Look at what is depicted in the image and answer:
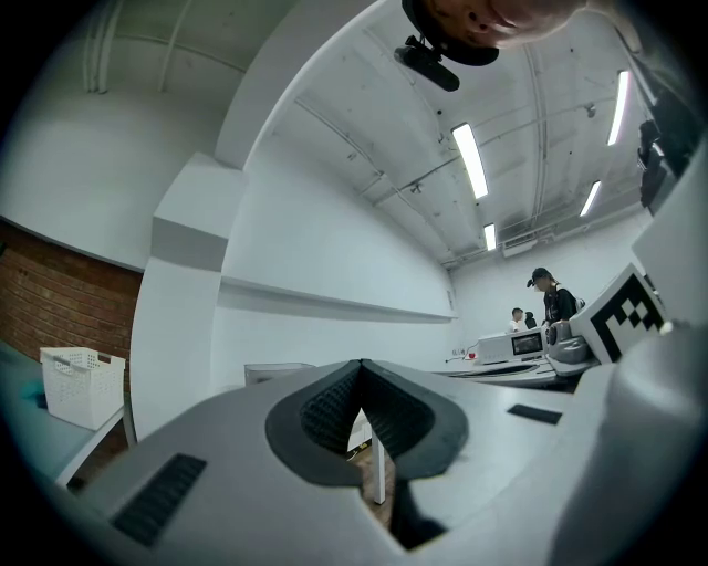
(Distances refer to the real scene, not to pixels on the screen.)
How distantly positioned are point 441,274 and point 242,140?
4.460 meters

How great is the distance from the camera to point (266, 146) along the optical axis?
1207 mm

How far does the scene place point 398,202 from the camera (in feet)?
7.784

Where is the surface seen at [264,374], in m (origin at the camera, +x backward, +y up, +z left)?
(-0.673, -0.454, 0.435)

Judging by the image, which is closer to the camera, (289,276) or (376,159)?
(289,276)

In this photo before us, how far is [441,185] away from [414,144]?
0.869 metres

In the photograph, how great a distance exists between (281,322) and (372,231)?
1535 mm

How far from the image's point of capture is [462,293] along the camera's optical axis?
14.262ft

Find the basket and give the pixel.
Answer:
[82,386]

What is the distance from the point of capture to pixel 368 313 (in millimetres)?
1808

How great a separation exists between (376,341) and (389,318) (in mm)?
401

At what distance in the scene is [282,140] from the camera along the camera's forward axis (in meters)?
1.377

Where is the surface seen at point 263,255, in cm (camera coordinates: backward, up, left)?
(-99.0, 15.3, 59.6)

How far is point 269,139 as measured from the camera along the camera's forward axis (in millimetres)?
1254

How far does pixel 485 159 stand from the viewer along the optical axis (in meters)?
1.781

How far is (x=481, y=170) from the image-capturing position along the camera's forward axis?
4.845 ft

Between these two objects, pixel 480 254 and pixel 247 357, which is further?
pixel 480 254
